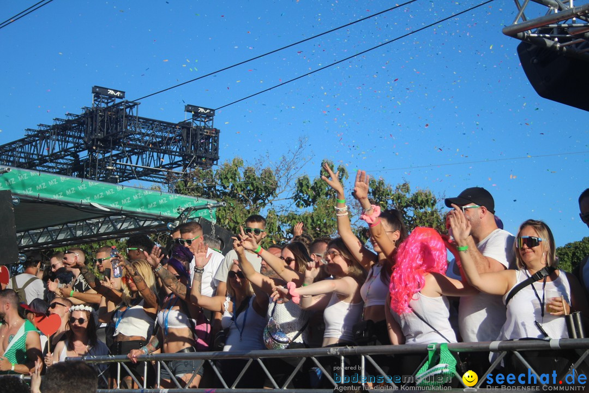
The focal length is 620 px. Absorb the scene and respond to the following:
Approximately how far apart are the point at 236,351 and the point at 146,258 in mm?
1667

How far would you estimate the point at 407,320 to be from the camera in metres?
3.98

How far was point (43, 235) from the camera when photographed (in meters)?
15.7

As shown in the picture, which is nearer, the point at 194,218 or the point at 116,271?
the point at 116,271

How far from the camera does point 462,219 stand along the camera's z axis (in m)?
3.74

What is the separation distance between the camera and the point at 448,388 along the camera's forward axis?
3504 millimetres

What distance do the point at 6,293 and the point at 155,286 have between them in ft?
5.21

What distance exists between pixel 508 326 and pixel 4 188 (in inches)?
353

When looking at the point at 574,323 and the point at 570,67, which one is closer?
the point at 574,323

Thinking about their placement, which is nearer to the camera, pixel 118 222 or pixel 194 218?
pixel 194 218

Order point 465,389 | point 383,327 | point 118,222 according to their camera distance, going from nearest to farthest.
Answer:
point 465,389, point 383,327, point 118,222

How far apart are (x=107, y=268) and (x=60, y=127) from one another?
108 ft

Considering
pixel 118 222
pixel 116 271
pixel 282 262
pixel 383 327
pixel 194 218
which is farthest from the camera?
pixel 118 222

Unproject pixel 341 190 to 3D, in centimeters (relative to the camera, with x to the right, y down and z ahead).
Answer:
(35, -4, 460)

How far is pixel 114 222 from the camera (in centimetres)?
1380

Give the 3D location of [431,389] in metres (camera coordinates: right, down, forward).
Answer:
(0.79, 1.11, 3.56)

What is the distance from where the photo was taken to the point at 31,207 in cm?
1274

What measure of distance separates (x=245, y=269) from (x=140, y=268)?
1.73 metres

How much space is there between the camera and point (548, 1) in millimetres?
4355

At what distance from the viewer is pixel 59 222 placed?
14844 millimetres

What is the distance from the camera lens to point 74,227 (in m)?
14.9

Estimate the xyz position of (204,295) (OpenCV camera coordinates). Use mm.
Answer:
(-865, 943, 5930)

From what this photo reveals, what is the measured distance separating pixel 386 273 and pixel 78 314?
360cm
